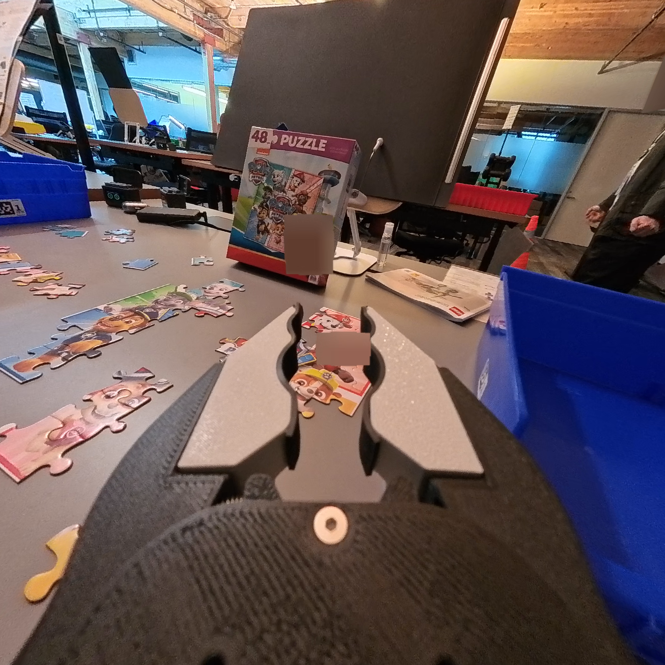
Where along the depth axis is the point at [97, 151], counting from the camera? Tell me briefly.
In this image, the depth of the point at [97, 151] is roughly 2950 mm.
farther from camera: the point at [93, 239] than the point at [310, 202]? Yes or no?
yes
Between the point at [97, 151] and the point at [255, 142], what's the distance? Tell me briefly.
The estimated distance from the point at [255, 142] to the point at [97, 151] is 3800 mm.
